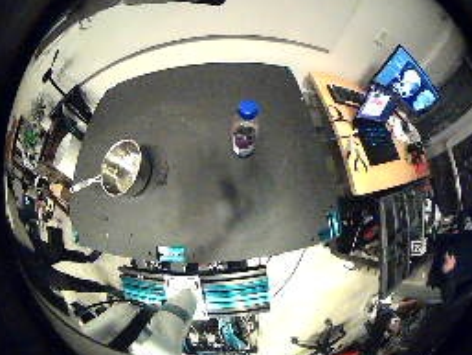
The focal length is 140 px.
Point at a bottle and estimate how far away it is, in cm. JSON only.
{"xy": [245, 125], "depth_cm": 30.6}
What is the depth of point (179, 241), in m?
0.343
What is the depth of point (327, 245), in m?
1.079
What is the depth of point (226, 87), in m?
0.569
